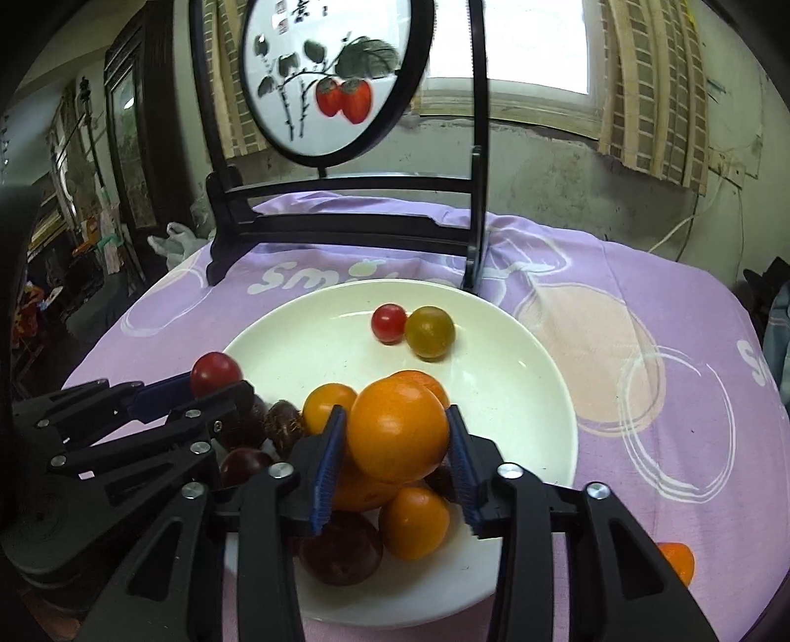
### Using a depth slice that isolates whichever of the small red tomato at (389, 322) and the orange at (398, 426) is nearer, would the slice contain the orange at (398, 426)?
yes

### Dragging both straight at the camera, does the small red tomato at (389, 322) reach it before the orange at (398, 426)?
no

